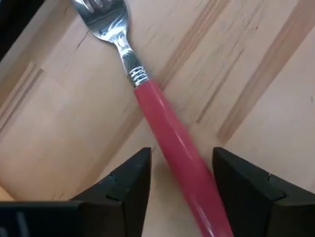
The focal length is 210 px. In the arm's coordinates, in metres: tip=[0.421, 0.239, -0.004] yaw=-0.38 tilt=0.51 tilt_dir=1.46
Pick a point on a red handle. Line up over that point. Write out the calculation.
Red handle: at (180, 161)
Spot straight below the gripper: (184, 157)
Gap right in the image ≈ -0.001 m
Gap up in the image ≈ -0.002 m
Image right, in the arm's axes = (cos(yaw), sin(yaw)) = (cos(-0.38), sin(-0.38)) = (0.929, -0.371)
Image up, in the arm's axes = (-sin(yaw), cos(yaw)) = (0.371, 0.929)
Move = gap right × image right + gap up × image up = -0.001 × (0.929, -0.371) + (-0.002) × (0.371, 0.929) = (-0.002, -0.001) m
Target = tip + move = (0.421, 0.239) + (-0.002, -0.001) = (0.419, 0.238) m
Distance to move = √((-0.002)² + (-0.001)²) = 0.002 m
Lined up before moving (within 0.02 m)? 0.002 < 0.02, so yes
